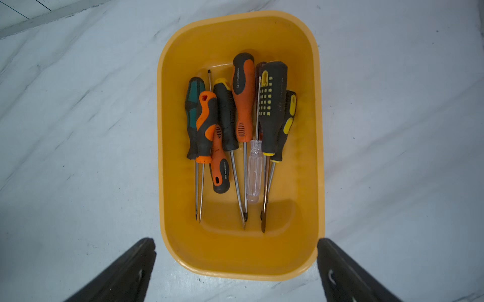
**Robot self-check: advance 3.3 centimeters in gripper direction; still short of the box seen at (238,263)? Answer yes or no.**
yes

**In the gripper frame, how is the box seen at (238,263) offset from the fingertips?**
0.2 centimeters to the right, 9.2 centimeters down, 4.8 centimeters forward

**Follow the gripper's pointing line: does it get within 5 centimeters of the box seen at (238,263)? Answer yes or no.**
no

